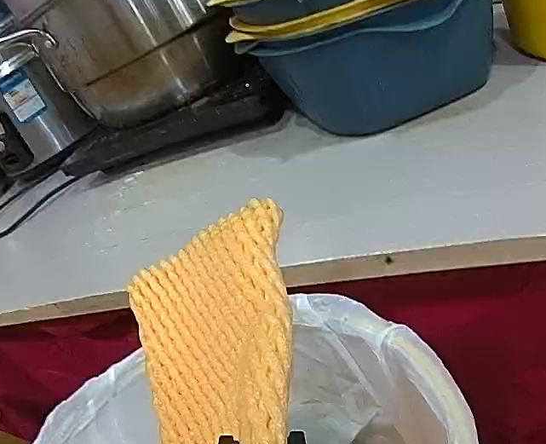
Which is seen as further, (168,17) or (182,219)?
(168,17)

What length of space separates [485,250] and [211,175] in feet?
0.908

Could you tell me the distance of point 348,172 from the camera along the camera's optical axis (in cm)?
37.9

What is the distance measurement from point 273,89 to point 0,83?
0.459 m

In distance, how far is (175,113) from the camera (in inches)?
21.41

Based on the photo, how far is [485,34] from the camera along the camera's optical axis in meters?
0.388

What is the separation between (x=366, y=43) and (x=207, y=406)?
11.49 inches

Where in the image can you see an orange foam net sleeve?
[217, 373]

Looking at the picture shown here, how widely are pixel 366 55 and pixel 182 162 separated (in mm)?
245

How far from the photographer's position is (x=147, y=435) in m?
0.317

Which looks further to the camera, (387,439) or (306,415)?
(306,415)

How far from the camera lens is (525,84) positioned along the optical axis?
0.399 m

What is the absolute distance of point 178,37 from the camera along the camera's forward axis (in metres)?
0.509

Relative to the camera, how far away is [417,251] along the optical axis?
0.915ft

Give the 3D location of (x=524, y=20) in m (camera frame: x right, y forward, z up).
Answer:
(0.220, 0.411, 0.189)

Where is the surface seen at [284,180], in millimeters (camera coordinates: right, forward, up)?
(9, 411, 33)

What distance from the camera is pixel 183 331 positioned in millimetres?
163

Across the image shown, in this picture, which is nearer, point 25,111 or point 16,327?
point 16,327
